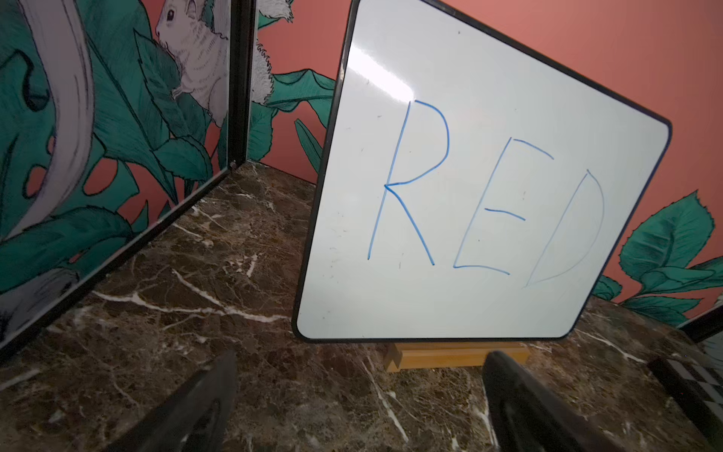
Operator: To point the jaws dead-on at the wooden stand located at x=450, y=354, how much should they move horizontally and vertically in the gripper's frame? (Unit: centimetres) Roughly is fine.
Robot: right 11 centimetres; down 17 centimetres
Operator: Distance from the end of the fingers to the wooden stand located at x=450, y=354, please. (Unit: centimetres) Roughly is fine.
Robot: 24 centimetres
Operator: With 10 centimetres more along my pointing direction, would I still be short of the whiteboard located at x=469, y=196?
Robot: yes
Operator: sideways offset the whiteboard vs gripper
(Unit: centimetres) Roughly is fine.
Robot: right 12 centimetres
